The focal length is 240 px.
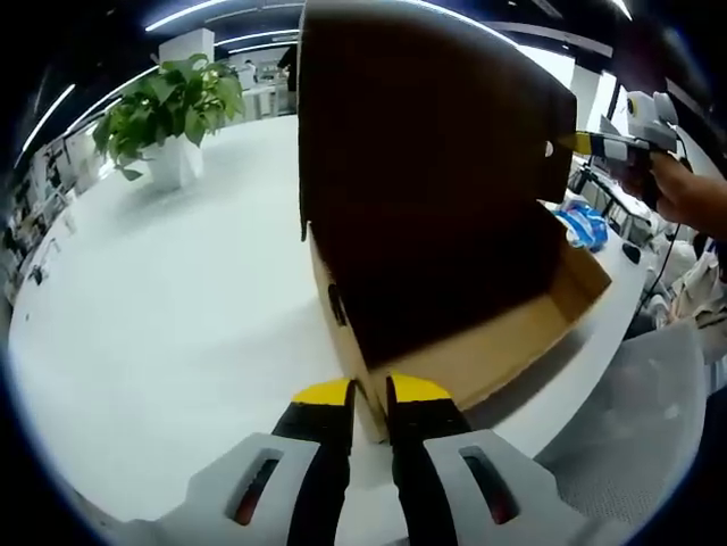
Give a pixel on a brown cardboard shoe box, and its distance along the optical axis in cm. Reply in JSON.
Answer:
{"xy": [499, 329], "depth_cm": 21.5}

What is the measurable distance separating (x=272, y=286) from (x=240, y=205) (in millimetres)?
194

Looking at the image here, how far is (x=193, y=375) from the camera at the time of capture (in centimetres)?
16.4

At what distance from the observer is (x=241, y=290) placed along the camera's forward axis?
23.7 centimetres

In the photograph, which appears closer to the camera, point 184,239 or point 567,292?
point 567,292

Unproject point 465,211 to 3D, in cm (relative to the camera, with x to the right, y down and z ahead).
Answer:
(9.3, -6.0, 22.2)

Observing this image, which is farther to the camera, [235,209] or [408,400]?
[235,209]

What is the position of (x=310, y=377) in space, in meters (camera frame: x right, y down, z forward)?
(-0.053, 0.090, 0.186)

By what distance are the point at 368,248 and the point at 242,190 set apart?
0.317 meters

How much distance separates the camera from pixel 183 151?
343mm

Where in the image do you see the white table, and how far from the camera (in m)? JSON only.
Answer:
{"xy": [172, 297], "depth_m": 0.216}

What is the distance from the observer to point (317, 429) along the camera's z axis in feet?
0.218

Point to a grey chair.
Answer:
(646,422)

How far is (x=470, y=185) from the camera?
20.6 centimetres

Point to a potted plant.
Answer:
[165, 107]

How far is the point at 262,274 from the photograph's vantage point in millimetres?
255

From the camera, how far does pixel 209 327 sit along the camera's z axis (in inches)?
7.94

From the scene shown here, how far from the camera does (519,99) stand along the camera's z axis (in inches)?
6.25

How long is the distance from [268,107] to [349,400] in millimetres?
3525

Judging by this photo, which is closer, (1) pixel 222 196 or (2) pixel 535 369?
(2) pixel 535 369

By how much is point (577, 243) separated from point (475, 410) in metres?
0.365
